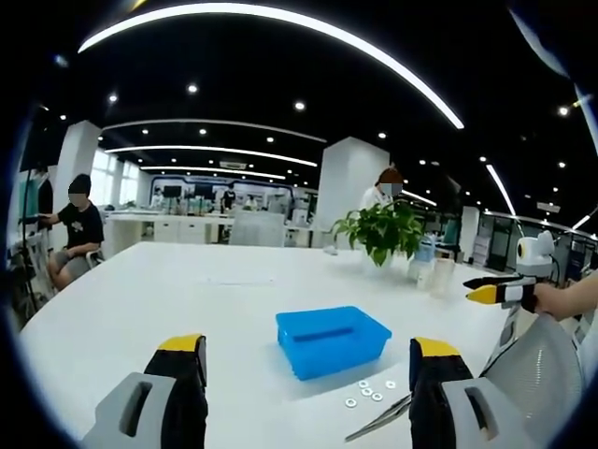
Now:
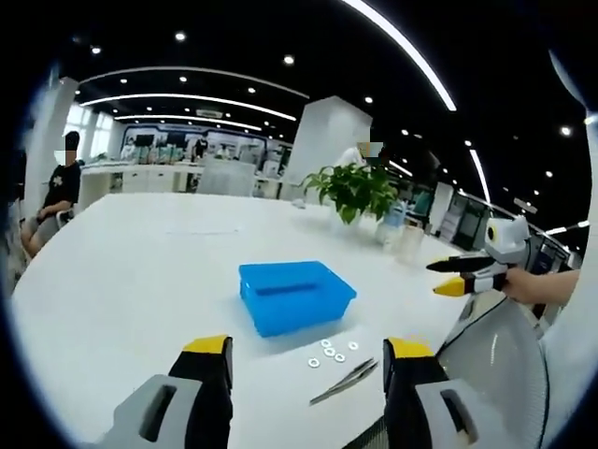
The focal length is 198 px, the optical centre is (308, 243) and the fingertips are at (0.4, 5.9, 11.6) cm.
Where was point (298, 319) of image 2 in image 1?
[335, 362]
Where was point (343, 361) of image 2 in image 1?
[380, 400]
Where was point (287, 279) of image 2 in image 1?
[323, 325]
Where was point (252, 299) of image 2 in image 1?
[290, 346]
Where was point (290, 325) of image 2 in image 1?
[327, 369]
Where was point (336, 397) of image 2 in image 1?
[372, 434]
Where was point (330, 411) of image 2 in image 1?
[365, 447]
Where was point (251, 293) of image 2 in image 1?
[289, 339]
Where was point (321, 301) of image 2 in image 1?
[358, 344]
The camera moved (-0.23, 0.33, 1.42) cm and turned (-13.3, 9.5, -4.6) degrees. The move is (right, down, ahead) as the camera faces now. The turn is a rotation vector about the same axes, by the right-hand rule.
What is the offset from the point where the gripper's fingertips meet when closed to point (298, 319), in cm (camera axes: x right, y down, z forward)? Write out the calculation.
In image 1: (335, 362)
Lens distortion: too large to triangulate
Estimated depth ≈ 26.0 cm
Right of the camera ≈ -1.4 cm
Down from the camera ≈ 10.5 cm
From the fingertips = (right, down, depth) - fingertips = (-1.4, 10.5, 26.0) - (0.4, 5.9, 11.6) = (-1.8, 4.6, 14.4) cm
Is that point where the fingertips would close? no
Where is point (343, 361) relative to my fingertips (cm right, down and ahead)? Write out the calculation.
In image 1: (380, 400)
Lens distortion: too large to triangulate
Estimated depth ≈ 23.6 cm
Right of the camera ≈ 4.8 cm
Down from the camera ≈ 16.4 cm
From the fingertips = (right, down, depth) - fingertips = (4.8, 16.4, 23.6) - (0.4, 5.9, 11.6) = (4.4, 10.5, 12.0) cm
Is that point where the fingertips would close? no
